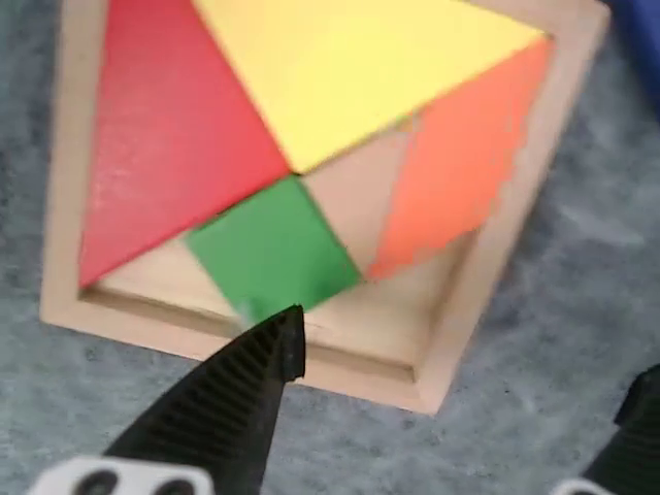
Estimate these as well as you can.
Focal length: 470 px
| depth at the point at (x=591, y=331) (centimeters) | 15.4 |
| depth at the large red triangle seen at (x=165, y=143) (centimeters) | 12.7 |
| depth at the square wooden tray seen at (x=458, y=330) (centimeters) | 14.4 |
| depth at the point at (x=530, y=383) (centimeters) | 16.0 |
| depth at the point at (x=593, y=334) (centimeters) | 15.5 |
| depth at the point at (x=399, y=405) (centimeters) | 15.2 |
